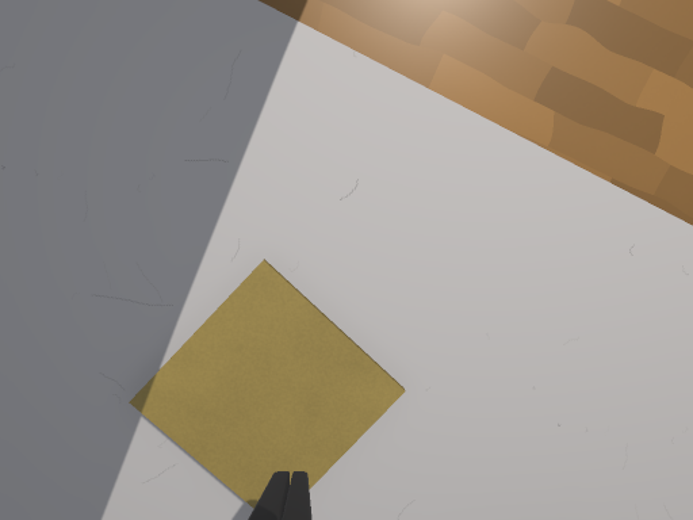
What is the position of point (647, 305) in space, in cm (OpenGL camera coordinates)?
(8.3, -1.2, -14.8)

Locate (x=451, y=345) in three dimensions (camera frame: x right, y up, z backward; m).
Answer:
(0.028, -0.023, -0.146)

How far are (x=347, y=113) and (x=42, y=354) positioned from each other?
3.98 inches

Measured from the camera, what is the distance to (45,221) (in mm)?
137

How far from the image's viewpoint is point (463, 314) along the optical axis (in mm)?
145

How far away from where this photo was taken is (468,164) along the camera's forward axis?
14.1 cm

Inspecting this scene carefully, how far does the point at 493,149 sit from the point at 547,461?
8.8 centimetres

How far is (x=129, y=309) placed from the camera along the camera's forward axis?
141 mm

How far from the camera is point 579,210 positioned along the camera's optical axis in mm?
144

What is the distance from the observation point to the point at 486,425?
149 millimetres

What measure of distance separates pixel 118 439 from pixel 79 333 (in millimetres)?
30

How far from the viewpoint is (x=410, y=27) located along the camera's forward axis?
13.8 cm

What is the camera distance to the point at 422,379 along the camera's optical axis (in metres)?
0.147

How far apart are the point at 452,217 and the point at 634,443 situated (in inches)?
3.27

